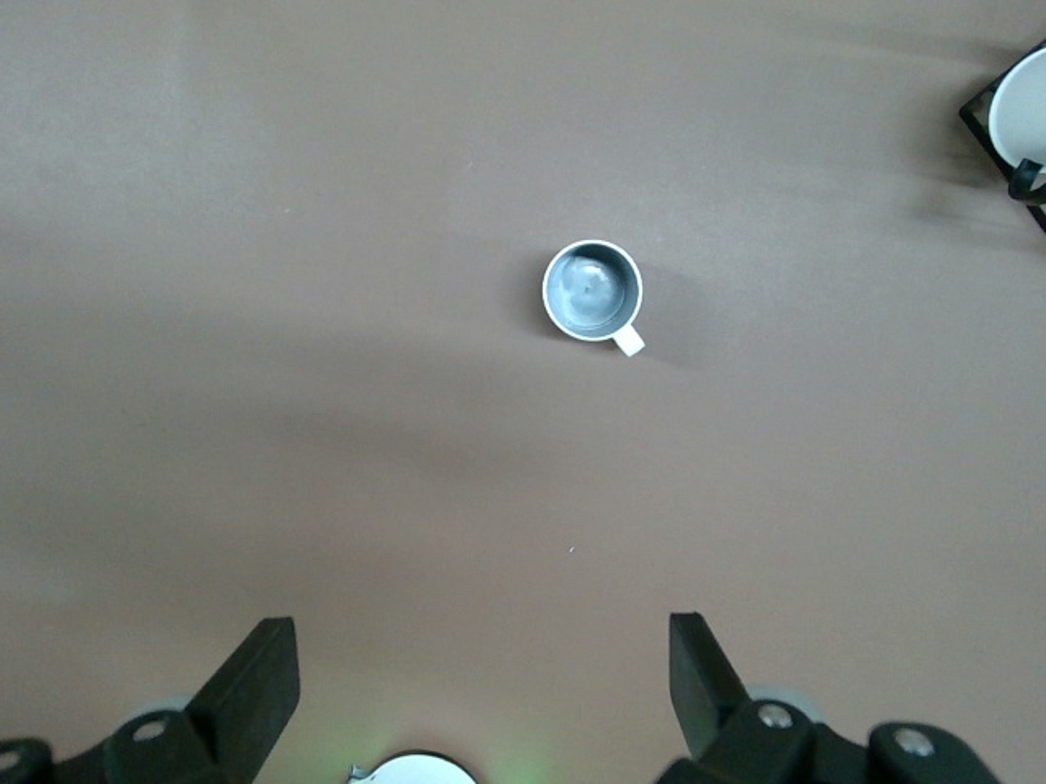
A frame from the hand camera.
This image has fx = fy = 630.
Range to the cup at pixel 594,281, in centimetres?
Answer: About 61.7 cm
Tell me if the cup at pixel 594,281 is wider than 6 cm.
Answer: Yes
